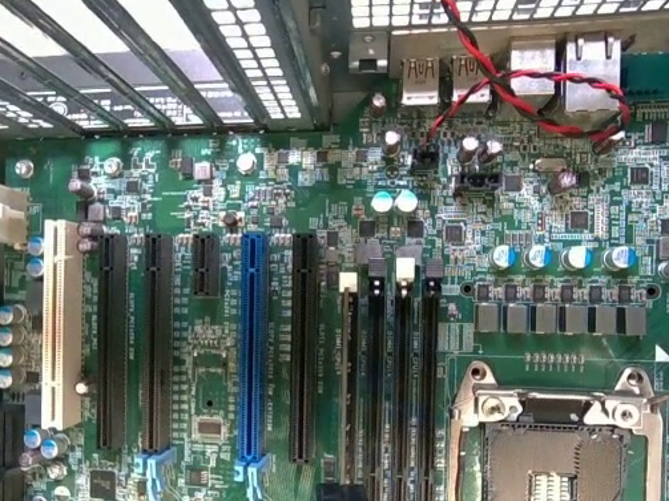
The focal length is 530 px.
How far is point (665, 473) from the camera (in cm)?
19.3
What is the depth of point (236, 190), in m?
0.217
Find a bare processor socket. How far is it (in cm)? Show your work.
Pixel: (552, 480)
Endpoints: (449, 478), (661, 486)
Apparent span = sqrt((661 - 449)**2 + (486 - 478)**2) = 212 px
Physical span ~ 7.7 cm
Depth = focal length * physical span / apparent span = 530 * 7.7 / 212 = 19.2 cm
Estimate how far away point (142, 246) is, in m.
0.223
